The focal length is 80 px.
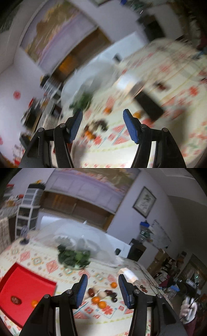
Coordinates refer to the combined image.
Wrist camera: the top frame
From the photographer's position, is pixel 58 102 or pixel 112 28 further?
pixel 58 102

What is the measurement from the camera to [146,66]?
443mm

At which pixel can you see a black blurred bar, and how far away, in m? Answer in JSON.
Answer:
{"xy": [149, 104], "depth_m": 0.287}

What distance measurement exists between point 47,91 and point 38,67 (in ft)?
2.133

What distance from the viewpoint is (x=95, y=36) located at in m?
1.284

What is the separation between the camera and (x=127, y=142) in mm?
250

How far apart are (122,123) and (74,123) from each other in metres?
0.298

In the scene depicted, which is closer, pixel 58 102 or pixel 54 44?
pixel 54 44

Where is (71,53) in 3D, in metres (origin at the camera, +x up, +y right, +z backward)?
(0.745, -0.641, -1.470)

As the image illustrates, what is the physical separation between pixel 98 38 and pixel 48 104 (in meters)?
1.829

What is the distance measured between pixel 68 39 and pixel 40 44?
70.5 cm

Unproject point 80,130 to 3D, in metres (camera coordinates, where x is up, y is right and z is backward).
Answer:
(-0.280, -0.148, -0.472)

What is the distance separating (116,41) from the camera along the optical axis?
1256 millimetres

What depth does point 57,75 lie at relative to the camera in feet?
5.816

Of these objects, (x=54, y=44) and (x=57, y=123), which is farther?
(x=54, y=44)

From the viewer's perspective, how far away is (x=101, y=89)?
601mm

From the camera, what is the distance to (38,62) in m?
1.345

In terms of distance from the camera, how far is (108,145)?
288 mm
